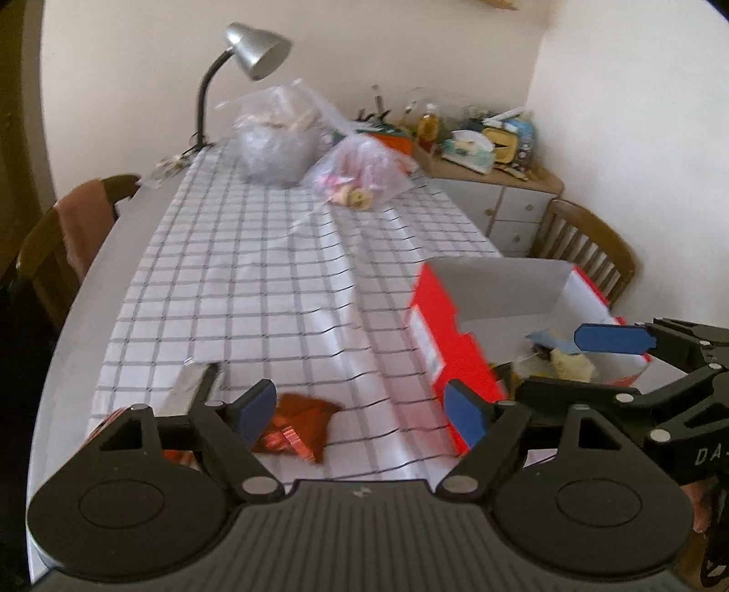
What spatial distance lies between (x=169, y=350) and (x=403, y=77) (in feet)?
3.662

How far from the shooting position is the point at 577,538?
39mm

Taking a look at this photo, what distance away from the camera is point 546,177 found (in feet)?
3.678

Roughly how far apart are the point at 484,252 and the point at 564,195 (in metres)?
0.758

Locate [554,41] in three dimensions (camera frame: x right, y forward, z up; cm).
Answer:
(77.9, 89.5, 106.1)

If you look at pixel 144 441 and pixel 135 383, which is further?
pixel 135 383

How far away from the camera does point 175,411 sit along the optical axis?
26.6 centimetres

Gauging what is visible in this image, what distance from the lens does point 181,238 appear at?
54.5cm

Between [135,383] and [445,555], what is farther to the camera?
[135,383]

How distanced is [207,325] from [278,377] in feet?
0.415

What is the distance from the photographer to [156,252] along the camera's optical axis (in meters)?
0.507

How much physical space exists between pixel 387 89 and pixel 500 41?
1.738 feet

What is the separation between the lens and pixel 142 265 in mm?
475

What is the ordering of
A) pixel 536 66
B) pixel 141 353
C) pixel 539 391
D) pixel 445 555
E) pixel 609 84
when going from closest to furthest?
pixel 445 555, pixel 539 391, pixel 141 353, pixel 609 84, pixel 536 66

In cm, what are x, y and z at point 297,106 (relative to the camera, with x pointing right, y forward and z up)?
(-14.9, 68.6, 45.9)

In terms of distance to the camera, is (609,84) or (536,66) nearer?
(609,84)

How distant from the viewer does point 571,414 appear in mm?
81

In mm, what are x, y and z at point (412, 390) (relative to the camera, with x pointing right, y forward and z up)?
(59, 387, -100)

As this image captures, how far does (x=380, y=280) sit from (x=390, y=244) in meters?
0.115

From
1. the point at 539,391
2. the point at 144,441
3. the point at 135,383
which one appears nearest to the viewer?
the point at 144,441

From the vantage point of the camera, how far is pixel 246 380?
362mm

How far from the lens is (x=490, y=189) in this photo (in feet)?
3.295

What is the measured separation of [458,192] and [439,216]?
29.1 centimetres
